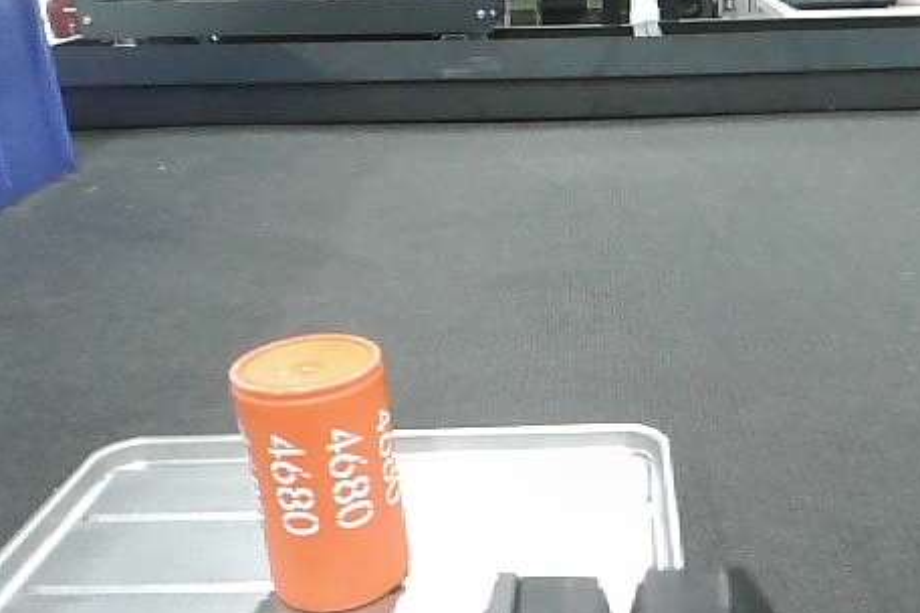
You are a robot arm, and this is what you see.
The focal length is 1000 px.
(1) Please work out how wide the orange bottle @ (311, 394) is. I need it in meters. Use a full sentence.
Solution: From the image, the width of the orange bottle @ (311, 394) is estimated at 0.041m.
(2) Length of the orange bottle @ (311, 394)? I need it in meters. Use a full sentence.
Solution: A ruler laid along the orange bottle @ (311, 394) would read about 0.090m.
(3) Guess how far the orange bottle @ (311, 394) is from the lens. I need it in meters. Use a full sentence.
Solution: By my estimate, the orange bottle @ (311, 394) is 0.300m from the camera.
(4) As seen in the photo, which lies farther from the camera: the tray @ (132, 585) or the blue bin @ (19, 148)? Use a full sentence.
Solution: For the tray @ (132, 585) versus the blue bin @ (19, 148), the deeper object is the blue bin.
